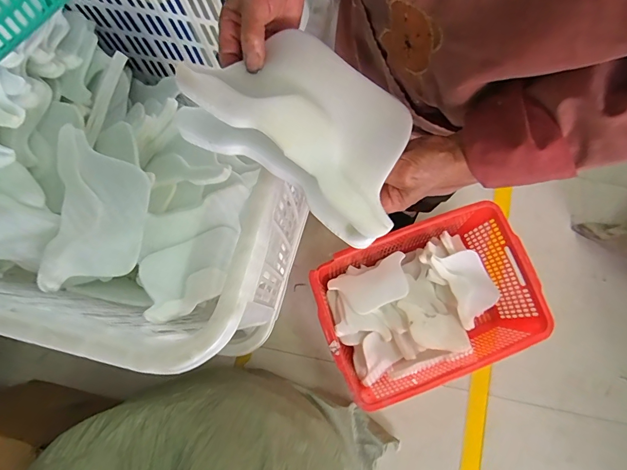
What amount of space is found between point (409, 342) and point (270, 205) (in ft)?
2.49

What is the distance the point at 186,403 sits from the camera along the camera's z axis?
656 millimetres

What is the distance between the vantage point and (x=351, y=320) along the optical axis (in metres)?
1.05

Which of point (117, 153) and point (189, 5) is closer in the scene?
point (189, 5)

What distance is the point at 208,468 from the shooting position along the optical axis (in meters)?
0.53

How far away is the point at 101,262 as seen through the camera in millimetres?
652

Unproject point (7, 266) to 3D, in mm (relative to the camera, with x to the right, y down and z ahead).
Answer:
(-537, 56, 713)

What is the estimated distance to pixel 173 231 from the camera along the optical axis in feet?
2.34

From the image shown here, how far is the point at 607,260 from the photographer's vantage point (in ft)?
3.86

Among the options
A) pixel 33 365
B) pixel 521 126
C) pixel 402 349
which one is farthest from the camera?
pixel 33 365

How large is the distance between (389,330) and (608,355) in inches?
27.47

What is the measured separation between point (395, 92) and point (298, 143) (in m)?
0.19

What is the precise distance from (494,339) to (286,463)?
0.72m

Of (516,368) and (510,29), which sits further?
(516,368)

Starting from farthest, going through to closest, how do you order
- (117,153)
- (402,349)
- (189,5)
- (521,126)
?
(402,349) → (117,153) → (189,5) → (521,126)

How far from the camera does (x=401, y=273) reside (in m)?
1.13

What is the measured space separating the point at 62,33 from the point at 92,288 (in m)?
0.46

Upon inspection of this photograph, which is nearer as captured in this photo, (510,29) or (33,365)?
(510,29)

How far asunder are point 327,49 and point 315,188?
0.476 feet

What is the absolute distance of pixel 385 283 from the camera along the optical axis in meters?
1.11

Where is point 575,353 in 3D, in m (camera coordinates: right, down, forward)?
(0.822, 0.373, 1.129)

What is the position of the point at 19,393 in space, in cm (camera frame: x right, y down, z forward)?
(-80.5, 43.7, 111.2)

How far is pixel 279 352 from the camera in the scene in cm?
116.6
